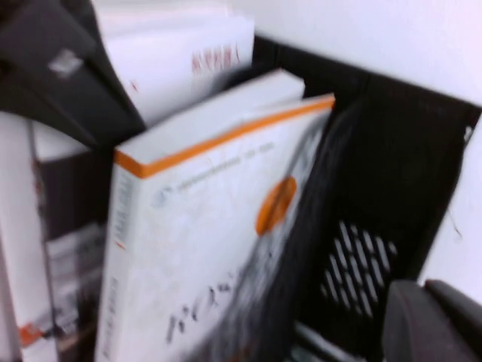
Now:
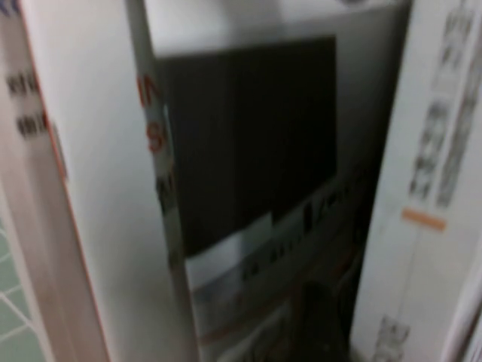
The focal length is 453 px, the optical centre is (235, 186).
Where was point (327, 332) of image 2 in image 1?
on the gripper
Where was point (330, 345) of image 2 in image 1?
on the gripper
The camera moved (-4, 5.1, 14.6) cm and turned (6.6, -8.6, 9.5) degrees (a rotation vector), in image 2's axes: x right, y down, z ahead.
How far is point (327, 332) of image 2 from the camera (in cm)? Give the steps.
Same point in image 1: it moves with the camera, so can't triangulate
Depth ≈ 8.4 cm
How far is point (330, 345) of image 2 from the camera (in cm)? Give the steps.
Same point in image 1: it moves with the camera, so can't triangulate
Depth ≈ 8.0 cm
